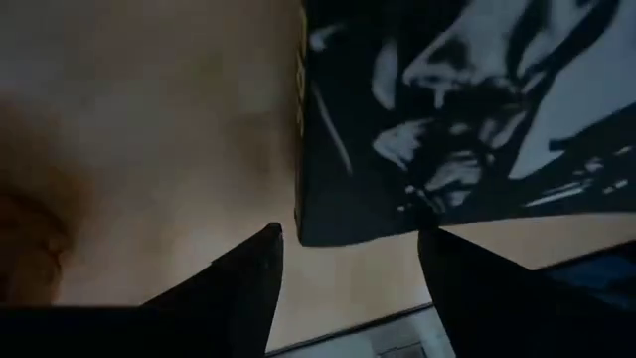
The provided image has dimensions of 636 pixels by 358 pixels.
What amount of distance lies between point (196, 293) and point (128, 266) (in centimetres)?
9.4

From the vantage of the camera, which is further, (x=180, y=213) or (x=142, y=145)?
(x=180, y=213)

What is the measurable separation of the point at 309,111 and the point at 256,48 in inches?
0.77

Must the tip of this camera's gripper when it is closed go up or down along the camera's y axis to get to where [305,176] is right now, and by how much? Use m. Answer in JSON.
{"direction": "up", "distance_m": 0.021}

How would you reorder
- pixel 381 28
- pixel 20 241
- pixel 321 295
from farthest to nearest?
pixel 321 295, pixel 20 241, pixel 381 28

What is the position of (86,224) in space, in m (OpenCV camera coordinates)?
(-0.080, 0.014, 0.110)

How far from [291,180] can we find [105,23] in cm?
6.8

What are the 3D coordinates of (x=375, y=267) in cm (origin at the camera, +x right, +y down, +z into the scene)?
(3.1, 4.8, 18.2)

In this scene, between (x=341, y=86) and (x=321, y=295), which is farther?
(x=321, y=295)

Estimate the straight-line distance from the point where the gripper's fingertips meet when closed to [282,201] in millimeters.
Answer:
30

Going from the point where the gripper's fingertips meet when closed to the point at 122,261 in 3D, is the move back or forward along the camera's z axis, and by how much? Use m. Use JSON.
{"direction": "forward", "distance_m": 0.021}

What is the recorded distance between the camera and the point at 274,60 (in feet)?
0.263

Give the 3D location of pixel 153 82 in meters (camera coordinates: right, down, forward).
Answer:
(-0.040, -0.024, 0.078)

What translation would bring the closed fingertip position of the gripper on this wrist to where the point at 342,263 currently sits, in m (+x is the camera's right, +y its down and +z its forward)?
(0.002, 0.023, 0.060)

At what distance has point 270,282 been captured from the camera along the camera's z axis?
87 mm

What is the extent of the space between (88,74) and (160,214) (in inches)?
2.14

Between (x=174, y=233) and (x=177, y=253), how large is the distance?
1.5 cm

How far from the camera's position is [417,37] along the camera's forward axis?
0.074m

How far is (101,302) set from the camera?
0.152 metres

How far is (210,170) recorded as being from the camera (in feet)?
0.337

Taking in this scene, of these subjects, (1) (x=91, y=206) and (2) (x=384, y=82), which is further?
(1) (x=91, y=206)

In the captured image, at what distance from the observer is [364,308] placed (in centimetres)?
22.8

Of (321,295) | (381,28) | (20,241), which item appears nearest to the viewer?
(381,28)

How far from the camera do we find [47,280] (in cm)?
10.1

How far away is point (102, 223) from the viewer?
11.1 cm

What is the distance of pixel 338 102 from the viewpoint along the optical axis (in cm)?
8.1

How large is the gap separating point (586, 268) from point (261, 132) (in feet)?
0.898
